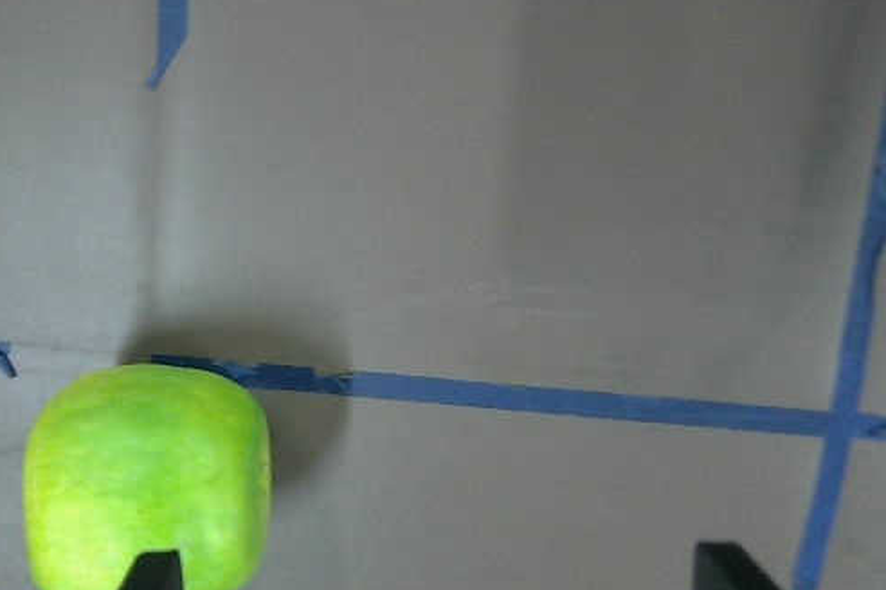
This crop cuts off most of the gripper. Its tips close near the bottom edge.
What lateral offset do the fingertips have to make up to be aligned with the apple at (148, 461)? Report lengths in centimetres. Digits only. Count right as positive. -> -7.6
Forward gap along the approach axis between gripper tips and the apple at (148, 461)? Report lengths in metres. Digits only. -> 0.079
